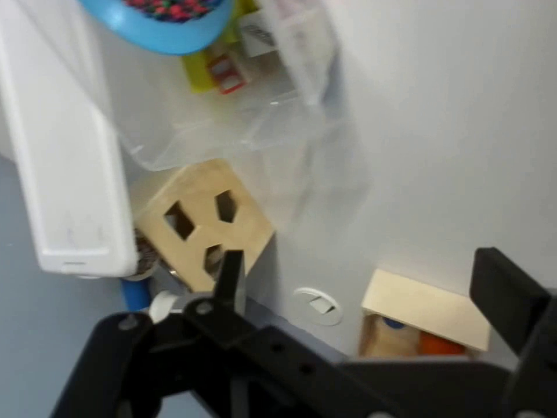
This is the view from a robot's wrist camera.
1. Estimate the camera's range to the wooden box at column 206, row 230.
470 millimetres.
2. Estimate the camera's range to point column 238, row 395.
98 millimetres.
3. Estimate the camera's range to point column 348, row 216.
482 millimetres.
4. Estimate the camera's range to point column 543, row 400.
73 millimetres.
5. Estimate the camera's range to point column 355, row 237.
500 millimetres.
